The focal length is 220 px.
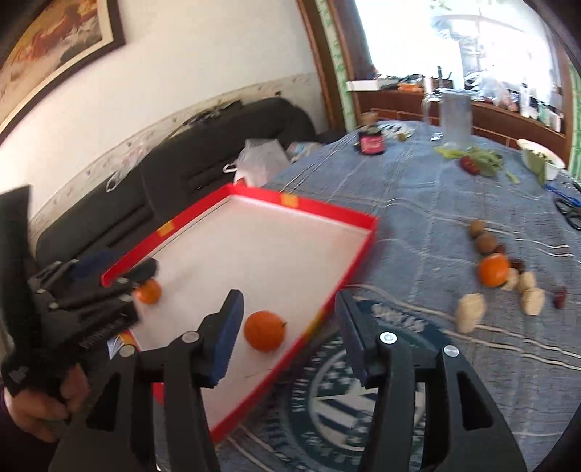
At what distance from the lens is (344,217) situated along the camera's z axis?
0.25 m

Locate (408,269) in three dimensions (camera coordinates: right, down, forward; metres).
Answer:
(0.118, 0.029, 0.195)

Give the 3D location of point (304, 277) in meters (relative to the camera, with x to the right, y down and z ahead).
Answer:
(0.016, 0.037, 0.216)

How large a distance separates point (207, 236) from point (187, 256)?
0.04 metres

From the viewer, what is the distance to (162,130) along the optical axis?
994 millimetres

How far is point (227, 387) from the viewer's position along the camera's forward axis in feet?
0.46

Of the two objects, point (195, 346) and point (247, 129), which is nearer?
point (195, 346)

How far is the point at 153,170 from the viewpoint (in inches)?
34.21

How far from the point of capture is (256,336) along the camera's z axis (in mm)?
153

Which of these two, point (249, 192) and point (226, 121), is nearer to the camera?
point (249, 192)

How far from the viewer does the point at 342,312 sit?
9.9 centimetres

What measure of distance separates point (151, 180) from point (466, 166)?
1.13 m

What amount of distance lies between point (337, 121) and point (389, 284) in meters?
1.52

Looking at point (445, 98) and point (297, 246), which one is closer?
point (297, 246)

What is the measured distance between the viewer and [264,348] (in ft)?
0.50

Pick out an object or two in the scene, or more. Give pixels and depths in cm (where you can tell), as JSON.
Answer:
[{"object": "tray", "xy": [316, 209], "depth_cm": 27.5}, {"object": "clear jug", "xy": [454, 116]}, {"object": "white bowl", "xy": [541, 160]}, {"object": "cloth among kiwis", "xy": [487, 243]}, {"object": "dark jar", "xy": [371, 143], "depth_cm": 40.6}]

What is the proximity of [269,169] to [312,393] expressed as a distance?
741 mm

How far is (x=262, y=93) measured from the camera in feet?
4.05
